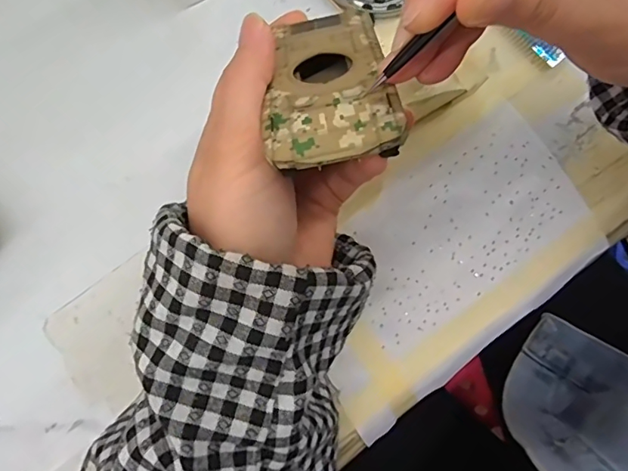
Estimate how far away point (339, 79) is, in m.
0.185
